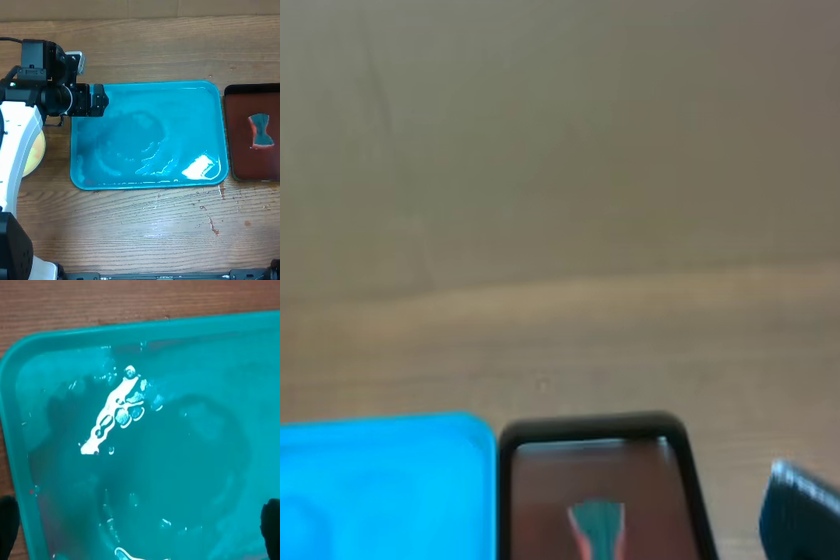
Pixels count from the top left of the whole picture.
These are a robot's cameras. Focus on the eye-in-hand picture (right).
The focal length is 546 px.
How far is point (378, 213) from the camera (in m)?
0.719
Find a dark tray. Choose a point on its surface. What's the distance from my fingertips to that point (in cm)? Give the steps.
Where the fingertips would meet: pixel (497, 492), depth ≈ 9.5 cm
Dark tray: pixel (503, 530), depth ≈ 51.2 cm
Forward = object depth - fingertip depth = 51.2 - 9.5 = 41.7 cm
Right of the fingertips ≈ 0.6 cm
Down from the fingertips ≈ 19.0 cm
Straight-line distance = √(forward² + right² + down²) = √(41.7² + 0.6² + 19.0²) = 45.8 cm
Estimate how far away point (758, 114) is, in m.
0.612
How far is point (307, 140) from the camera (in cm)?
65.6
